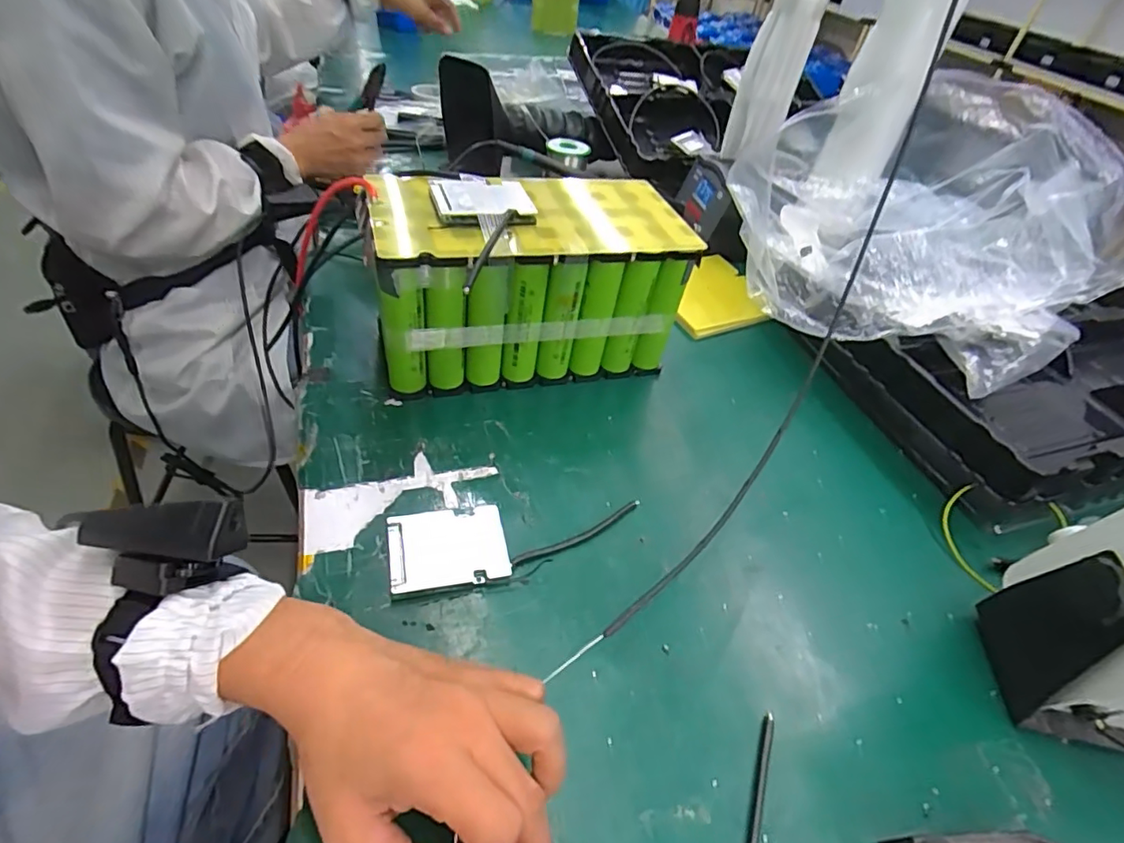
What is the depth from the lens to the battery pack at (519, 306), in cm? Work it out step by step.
Edges: (374, 278), (704, 247)
Physical size across the line of sight ≈ 31.8 cm
Size in pixels = √((704 − 374)² + (278 − 247)²) = 331 px
Focal length ≈ 550 px
Depth = focal length × physical size / size in pixels = 550 × 31.8 / 331 = 52.8 cm
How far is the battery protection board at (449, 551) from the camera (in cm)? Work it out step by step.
Edges: (388, 558), (506, 540)
Physical size across the line of sight ≈ 8.5 cm
Size in pixels = √((506 − 388)² + (558 − 540)²) = 119 px
Depth = focal length × physical size / size in pixels = 550 × 8.5 / 119 = 39.3 cm
